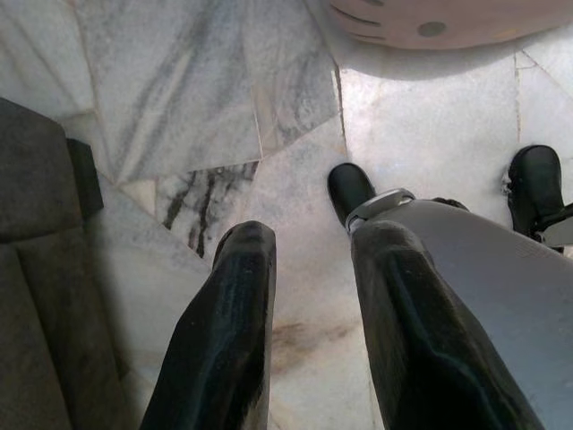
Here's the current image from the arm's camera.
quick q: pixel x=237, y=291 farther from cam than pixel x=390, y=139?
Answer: No.
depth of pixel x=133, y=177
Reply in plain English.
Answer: That's 66.7cm.
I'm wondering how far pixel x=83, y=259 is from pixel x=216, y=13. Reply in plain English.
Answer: About 46.1cm apart.
